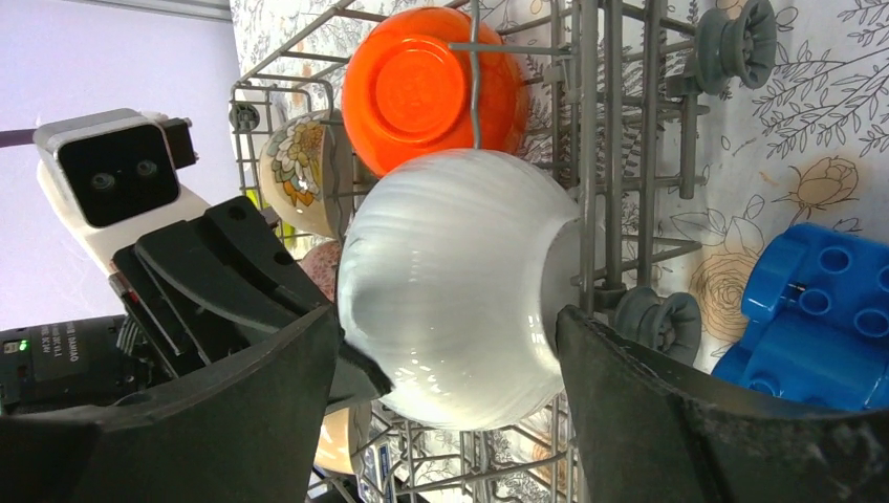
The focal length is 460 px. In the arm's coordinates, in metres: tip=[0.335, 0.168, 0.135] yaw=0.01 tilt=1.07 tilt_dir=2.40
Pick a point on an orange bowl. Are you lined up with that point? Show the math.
Orange bowl: pixel (435, 88)
Where the gripper would land if lowered vertically: (446, 312)
Gap right in the image ≈ -0.076 m
Gap up in the image ≈ 0.082 m
Image right, in the arm's axes = (cos(yaw), sin(yaw)) = (cos(0.01), sin(0.01)) = (1.000, 0.010)
Image up, in the arm's axes = (-sin(yaw), cos(yaw)) = (-0.010, 1.000)
Move = gap right * image right + gap up * image up = -0.076 * (1.000, 0.010) + 0.082 * (-0.010, 1.000) = (-0.077, 0.081) m
Goal = tip + move = (0.335, 0.168) + (-0.077, 0.081) = (0.258, 0.249) m
Distance to move = sqrt((-0.077)^2 + 0.081^2) = 0.112 m
Lined up (within 0.02 m)? 0.112 >= 0.02, so no
